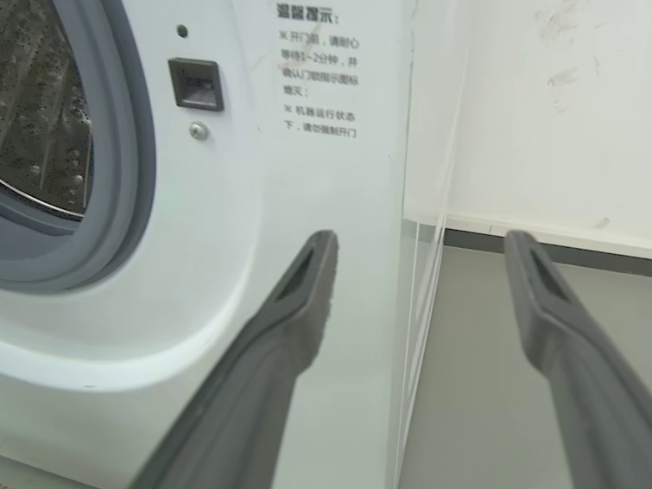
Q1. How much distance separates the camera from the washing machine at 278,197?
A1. Its depth is about 0.198 m.

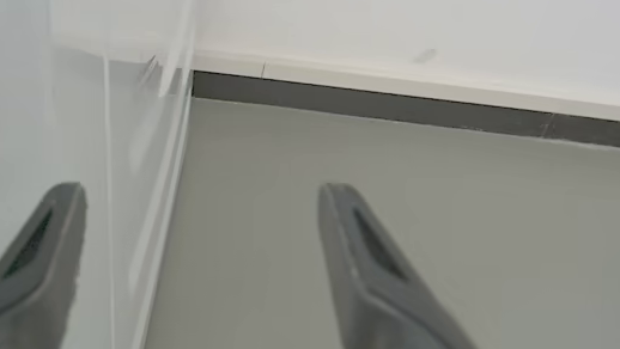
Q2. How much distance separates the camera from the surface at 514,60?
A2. Its depth is about 0.823 m.

